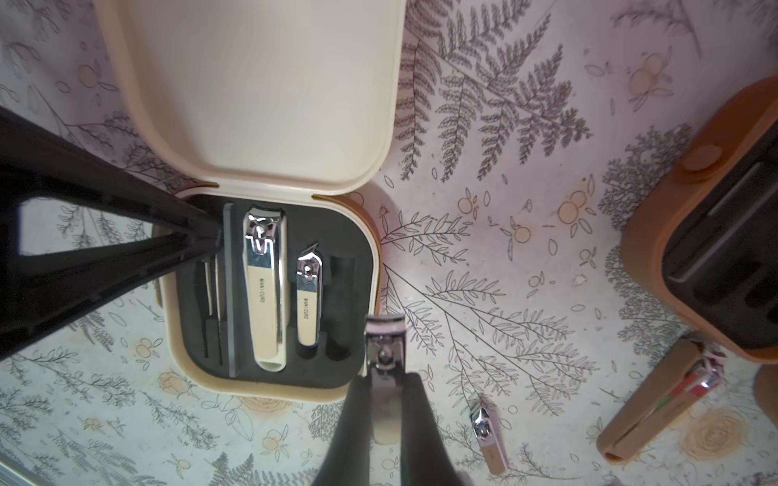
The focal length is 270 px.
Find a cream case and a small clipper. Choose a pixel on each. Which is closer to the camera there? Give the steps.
Cream case: pixel (257, 85), depth ≈ 11.6 cm
Small clipper: pixel (309, 262), depth ≈ 13.7 cm
Depths: 11.6 < 13.7
Answer: cream case
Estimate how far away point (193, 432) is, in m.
0.186
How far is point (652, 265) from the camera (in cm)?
12.6
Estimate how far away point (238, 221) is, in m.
0.131
